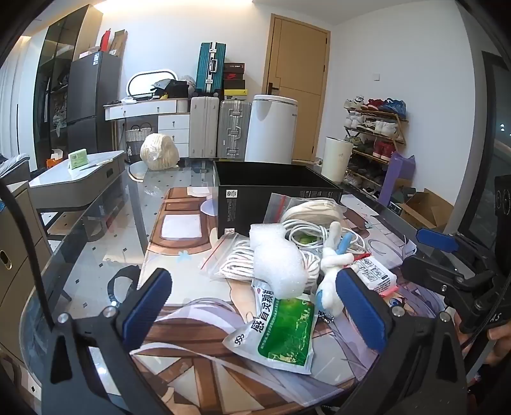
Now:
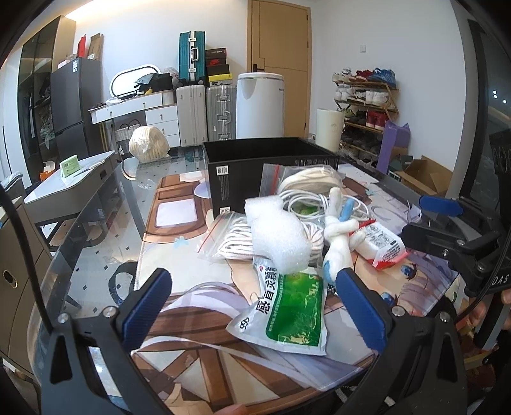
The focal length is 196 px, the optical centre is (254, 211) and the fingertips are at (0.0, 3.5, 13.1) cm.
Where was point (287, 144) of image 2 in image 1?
[294, 173]
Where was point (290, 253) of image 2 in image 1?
[288, 281]
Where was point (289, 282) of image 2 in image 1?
[283, 306]
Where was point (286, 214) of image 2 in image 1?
[287, 243]
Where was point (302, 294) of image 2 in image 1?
[294, 318]
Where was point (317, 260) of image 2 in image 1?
[311, 287]
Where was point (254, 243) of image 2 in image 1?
[255, 267]
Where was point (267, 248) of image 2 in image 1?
[267, 273]
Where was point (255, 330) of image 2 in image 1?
[248, 346]
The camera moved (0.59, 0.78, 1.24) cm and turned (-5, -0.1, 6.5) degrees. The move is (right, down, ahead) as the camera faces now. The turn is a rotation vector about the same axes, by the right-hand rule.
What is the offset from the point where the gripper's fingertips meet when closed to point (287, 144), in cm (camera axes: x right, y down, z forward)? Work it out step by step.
Match in image 1: (294, 173)
Lens distortion: small
Without the rotation = (294, 173) rotated by (5, 0.1, -6.5) degrees = (290, 150)
Shift in y = 150 - 144 = 6 px, too small to triangulate
Estimated depth ≈ 33.3 cm
Right of the camera ≈ 5.9 cm
Down from the camera ≈ -12.1 cm
From the fingertips = (right, down, depth) - fingertips = (5.9, -12.1, 33.3) - (0.0, 3.5, 13.1) = (5.9, -15.6, 20.2) cm
Would closing now pinch that exact spot? no
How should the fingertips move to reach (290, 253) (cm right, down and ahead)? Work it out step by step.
Match in image 1: (288, 281)
Lens distortion: small
Without the rotation = (288, 281) rotated by (5, 0.1, -6.5) degrees = (294, 258)
Shift in y = 258 - 253 = 5 px, too small to triangulate
Estimated depth ≈ 12.4 cm
Right of the camera = (x - centre x) × depth / focal length = (290 - 254) × 12.4 / 196 = 2.3 cm
Down from the camera = (y - centre y) × depth / focal length = (253 - 211) × 12.4 / 196 = 2.7 cm
From the fingertips = (right, down, depth) - fingertips = (2.3, 2.7, 12.4) - (0.0, 3.5, 13.1) = (2.3, -0.8, -0.7) cm
Would closing now pinch that exact spot? maybe
